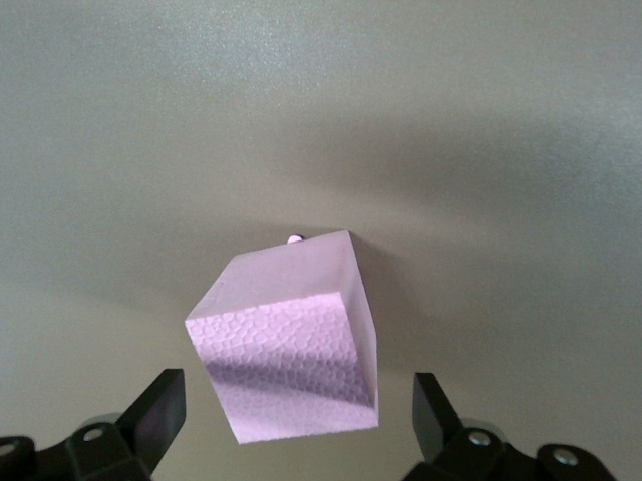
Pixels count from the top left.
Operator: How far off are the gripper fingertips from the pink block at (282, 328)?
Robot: 4.4 centimetres
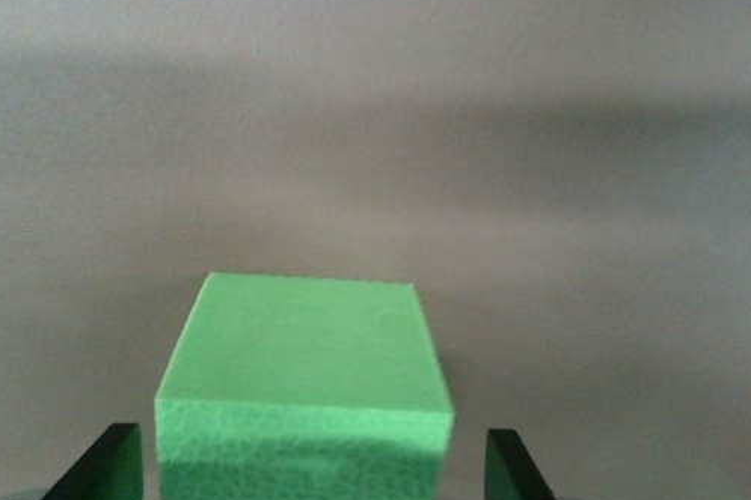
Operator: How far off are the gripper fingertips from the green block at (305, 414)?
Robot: 5.6 centimetres
